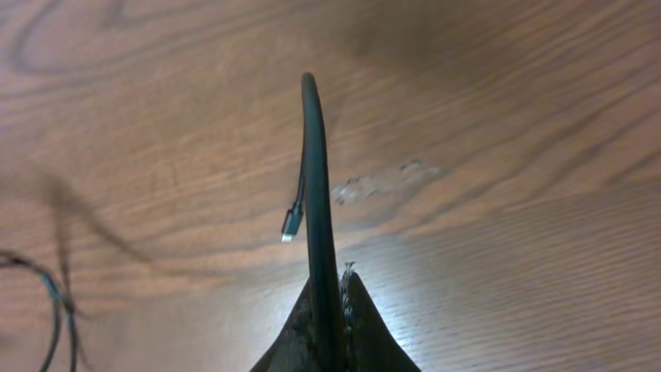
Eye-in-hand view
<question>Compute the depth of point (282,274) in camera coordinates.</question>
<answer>about 10.8 inches</answer>
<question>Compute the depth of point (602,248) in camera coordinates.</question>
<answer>about 9.1 inches</answer>
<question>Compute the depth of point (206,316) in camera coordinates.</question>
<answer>about 11.3 inches</answer>
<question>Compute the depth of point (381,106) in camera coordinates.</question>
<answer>about 10.0 inches</answer>
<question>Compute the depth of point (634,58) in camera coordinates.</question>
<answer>about 8.8 inches</answer>
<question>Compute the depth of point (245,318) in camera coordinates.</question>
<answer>about 11.1 inches</answer>
